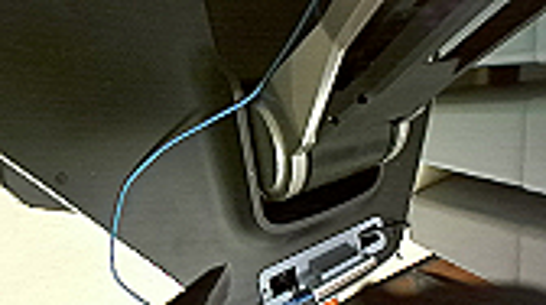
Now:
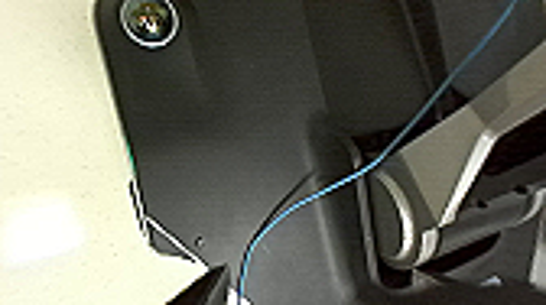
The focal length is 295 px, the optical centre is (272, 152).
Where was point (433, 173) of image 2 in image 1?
[299, 96]
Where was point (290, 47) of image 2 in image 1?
out of view
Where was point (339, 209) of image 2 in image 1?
[222, 144]
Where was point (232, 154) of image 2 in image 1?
[103, 84]
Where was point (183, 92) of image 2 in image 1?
[39, 8]
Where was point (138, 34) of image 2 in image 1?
out of view
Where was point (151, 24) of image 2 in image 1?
out of view
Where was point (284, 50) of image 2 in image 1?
out of view
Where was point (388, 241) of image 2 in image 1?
[267, 173]
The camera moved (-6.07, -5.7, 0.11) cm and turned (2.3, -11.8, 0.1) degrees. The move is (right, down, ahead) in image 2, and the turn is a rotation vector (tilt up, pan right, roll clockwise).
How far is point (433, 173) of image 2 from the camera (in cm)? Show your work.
Match in image 1: (299, 96)
Lens distortion: small
Corrected for the turn = (299, 96) rotated by (-2.3, 11.8, -0.1) degrees = (362, 106)
Parallax in x = 362 - 433 = -71 px
Pixels from centre = 362 - 272 = 90 px
Depth = (focal length * move right - pixels from centre * move ahead) / parallax = (295 * (-6.07) - 90 * 0.11) / (-71) = (-1790.65 - 9.9) / (-71) = -1800.55 / (-71) = 25.4 cm
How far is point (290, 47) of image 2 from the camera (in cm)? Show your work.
Match in image 1: out of view, so can't triangulate
Estimated depth ≈ 34.3 cm
